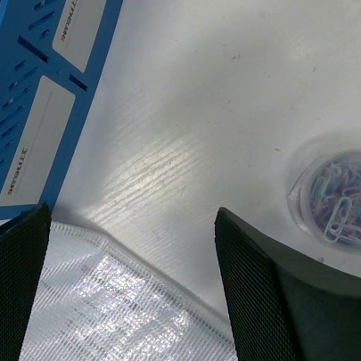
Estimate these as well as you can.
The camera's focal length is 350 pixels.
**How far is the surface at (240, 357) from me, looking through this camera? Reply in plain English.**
It's 112mm away.

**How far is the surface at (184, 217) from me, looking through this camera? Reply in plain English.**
It's 270mm away.

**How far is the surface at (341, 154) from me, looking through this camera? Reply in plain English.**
It's 210mm away.

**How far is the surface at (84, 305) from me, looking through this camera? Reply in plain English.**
It's 273mm away.

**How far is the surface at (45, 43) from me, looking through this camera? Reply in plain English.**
It's 198mm away.

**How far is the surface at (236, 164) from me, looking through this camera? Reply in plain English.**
It's 267mm away.

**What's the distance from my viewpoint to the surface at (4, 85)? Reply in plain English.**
175mm from the camera.

